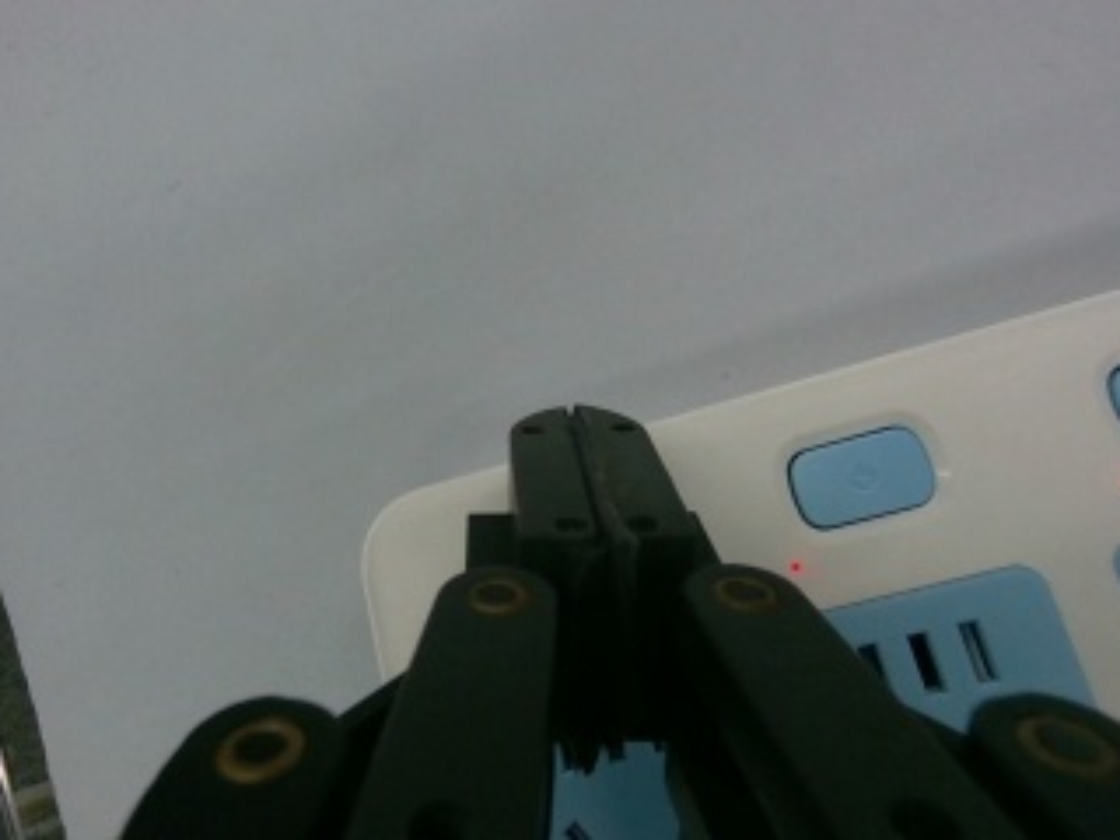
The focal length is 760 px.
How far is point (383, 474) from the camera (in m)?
0.151
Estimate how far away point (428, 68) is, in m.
0.166
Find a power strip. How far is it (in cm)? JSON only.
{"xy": [1023, 446], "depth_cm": 10.0}
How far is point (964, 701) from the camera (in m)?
0.096
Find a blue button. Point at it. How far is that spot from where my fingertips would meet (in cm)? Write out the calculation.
Where the fingertips would meet: pixel (576, 471), depth ≈ 11.4 cm
Blue button: pixel (862, 477), depth ≈ 10.4 cm
Ahead = object depth - fingertip depth = 10.4 - 11.4 = -1.0 cm
Right of the fingertips ≈ 3.8 cm
Down from the fingertips ≈ 0.0 cm
Straight-line distance = √(ahead² + right² + down²) = √((-1.0)² + 3.8² + 0.0²) = 3.9 cm
